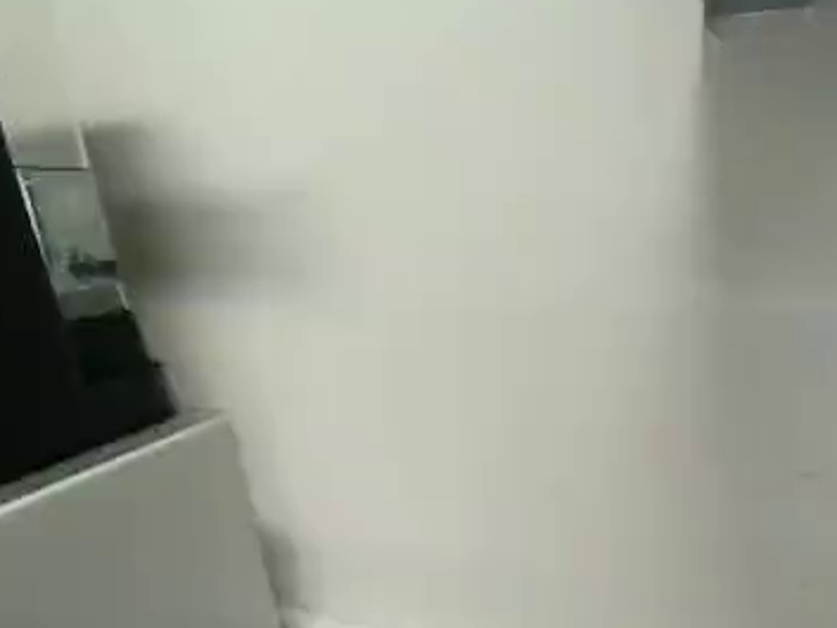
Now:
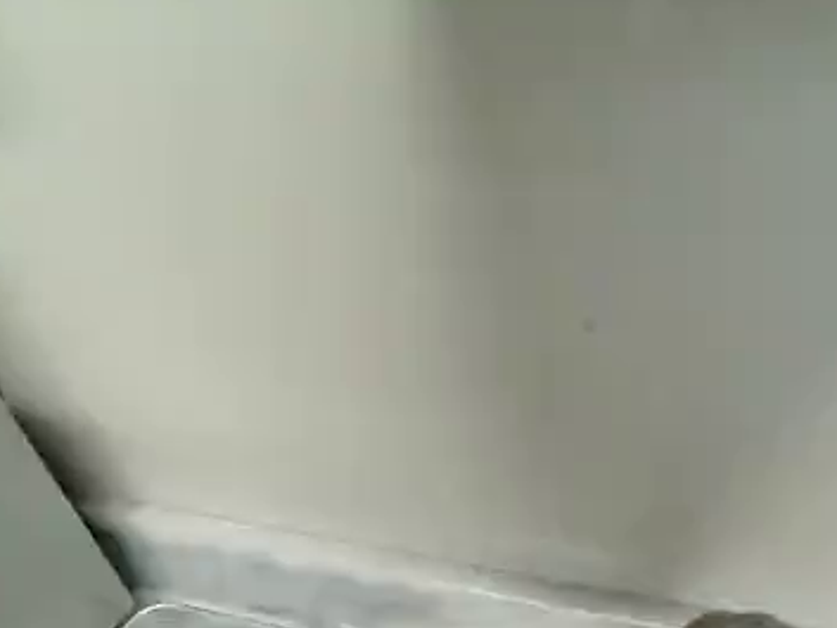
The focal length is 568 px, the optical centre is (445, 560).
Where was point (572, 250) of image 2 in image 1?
[802, 411]
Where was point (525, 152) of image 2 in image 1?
[769, 335]
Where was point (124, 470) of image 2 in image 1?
[310, 581]
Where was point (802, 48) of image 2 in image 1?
out of view
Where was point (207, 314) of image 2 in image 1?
[438, 450]
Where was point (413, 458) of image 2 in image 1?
[606, 586]
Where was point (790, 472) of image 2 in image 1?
out of view
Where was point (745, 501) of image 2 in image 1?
out of view
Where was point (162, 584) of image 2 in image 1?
out of view
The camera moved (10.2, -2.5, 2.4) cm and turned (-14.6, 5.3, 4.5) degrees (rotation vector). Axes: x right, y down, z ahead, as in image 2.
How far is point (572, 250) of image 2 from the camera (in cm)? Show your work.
Same point in image 1: (802, 411)
Lens distortion: small
With the camera's turn undone = (802, 411) rotated by (14.6, -5.3, -4.5) degrees = (748, 226)
Disparity in x = 748 − 572 = 176 px
Pixels from centre = 748 − 445 = 303 px
Depth = (focal length × move right − pixels from centre × move ahead) / disparity = (568 × 10.2 − 303 × 2.4) / 176 = (5793.6 − 727.2) / 176 = 5066.4 / 176 = 28.8 cm
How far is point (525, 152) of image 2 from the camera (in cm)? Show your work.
Same point in image 1: (769, 335)
Lens distortion: small
With the camera's turn undone = (769, 335) rotated by (14.6, -5.3, -4.5) degrees = (719, 134)
Disparity in x = 719 − 525 = 194 px
Pixels from centre = 719 − 445 = 274 px
Depth = (focal length × move right − pixels from centre × move ahead) / disparity = (568 × 10.2 − 274 × 2.4) / 194 = (5793.6 − 657.6) / 194 = 5136 / 194 = 26.5 cm
